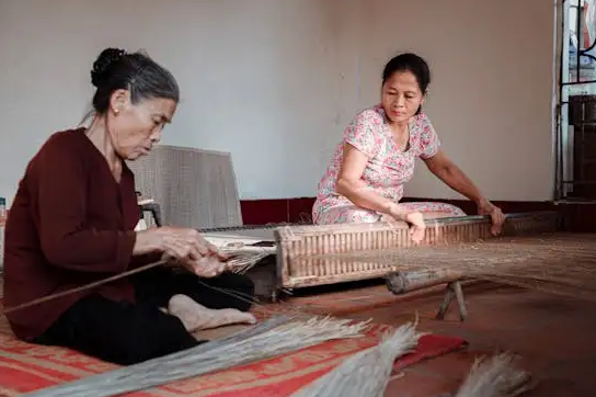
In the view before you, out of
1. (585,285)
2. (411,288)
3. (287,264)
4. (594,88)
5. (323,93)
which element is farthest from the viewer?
(323,93)

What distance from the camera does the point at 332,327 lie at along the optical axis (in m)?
2.08

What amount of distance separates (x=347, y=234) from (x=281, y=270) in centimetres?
29

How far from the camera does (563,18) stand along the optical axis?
168 inches

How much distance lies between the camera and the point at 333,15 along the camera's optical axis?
17.6ft

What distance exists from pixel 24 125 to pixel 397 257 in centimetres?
227

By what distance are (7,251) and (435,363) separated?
118 centimetres

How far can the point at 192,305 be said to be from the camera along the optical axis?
2.25 metres

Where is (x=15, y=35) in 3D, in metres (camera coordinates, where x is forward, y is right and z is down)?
(3.68, -1.41, -0.82)

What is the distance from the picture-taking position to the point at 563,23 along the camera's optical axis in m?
4.26

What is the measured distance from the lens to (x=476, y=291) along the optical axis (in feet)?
10.4

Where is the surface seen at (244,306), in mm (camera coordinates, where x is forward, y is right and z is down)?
(2502, -182, 370)

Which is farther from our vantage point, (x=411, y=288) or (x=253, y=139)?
(x=253, y=139)

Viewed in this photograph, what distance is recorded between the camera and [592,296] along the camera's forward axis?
1.63 meters

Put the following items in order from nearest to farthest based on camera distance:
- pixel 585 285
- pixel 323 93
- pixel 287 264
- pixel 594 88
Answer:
pixel 585 285, pixel 287 264, pixel 594 88, pixel 323 93

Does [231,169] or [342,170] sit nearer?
[342,170]

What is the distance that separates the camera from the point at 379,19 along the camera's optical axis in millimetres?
5336

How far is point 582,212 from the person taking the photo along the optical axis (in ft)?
13.9

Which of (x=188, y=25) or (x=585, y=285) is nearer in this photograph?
(x=585, y=285)

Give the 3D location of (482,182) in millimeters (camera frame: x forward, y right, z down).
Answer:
(4738, 1203, -104)

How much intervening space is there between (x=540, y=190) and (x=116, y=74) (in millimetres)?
3125

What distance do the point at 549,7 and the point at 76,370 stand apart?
142 inches

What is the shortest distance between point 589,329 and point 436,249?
1.84 ft
